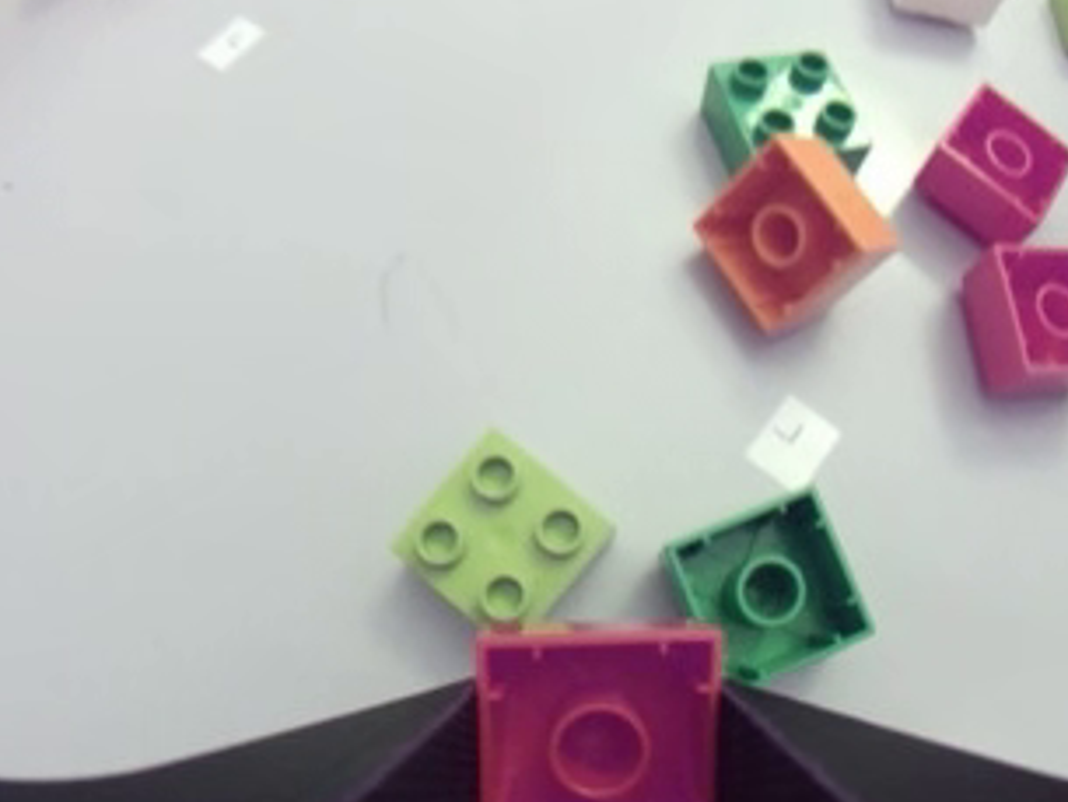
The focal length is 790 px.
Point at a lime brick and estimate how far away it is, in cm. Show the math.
Position in the image: (502, 527)
Edge pixels: (438, 485), (566, 595)
Size in the image = √((566 - 438)² + (595 - 485)²) = 169 px
Physical size ≈ 3.2 cm
Distance = focal length · physical size / size in the image = 790 · 3.2 / 169 = 15.0 cm
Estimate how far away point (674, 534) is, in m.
0.169
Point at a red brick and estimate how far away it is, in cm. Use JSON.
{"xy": [600, 747], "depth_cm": 10.0}
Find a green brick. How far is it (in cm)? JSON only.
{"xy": [775, 583], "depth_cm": 15.3}
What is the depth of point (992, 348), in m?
0.167
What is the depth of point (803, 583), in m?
0.147
